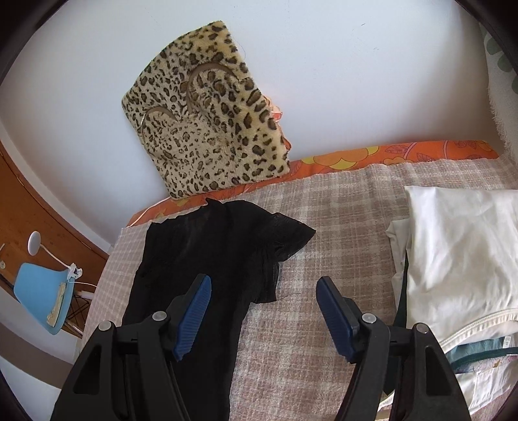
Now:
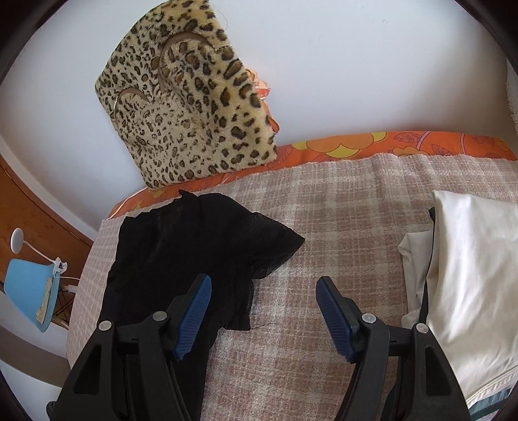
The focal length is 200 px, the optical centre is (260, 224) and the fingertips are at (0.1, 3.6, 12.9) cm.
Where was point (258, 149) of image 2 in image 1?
[274, 164]
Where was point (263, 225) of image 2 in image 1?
[282, 223]
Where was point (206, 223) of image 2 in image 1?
[234, 223]
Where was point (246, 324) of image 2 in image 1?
[273, 296]
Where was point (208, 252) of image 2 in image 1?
[238, 246]
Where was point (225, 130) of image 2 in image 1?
[247, 148]
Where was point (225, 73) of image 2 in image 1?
[248, 101]
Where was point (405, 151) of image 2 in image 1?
[394, 160]
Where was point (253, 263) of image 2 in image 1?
[276, 249]
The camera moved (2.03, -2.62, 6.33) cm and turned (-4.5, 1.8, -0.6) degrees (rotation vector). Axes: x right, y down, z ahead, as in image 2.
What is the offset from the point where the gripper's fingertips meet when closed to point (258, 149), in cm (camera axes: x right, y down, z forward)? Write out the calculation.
Same point in image 1: (274, 164)
Lens distortion: too large to triangulate
Estimated depth: about 29.2 cm
Right of the camera: about -0.4 cm
Down from the camera: about -11.5 cm
Offset = (right, down, depth) - fingertips = (-0.4, -11.5, 29.2) - (0.1, 3.6, 12.9) = (-0.5, -15.1, 16.3) cm
Between the fingers? no
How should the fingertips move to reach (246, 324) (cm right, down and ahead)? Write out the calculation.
Same point in image 1: (273, 296)
Lens distortion: too large to triangulate
Estimated depth: about 17.3 cm
Right of the camera: about -1.3 cm
Down from the camera: about 9.4 cm
Offset = (right, down, depth) - fingertips = (-1.3, 9.4, 17.3) - (0.1, 3.6, 12.9) = (-1.4, 5.8, 4.4) cm
Between the fingers? no
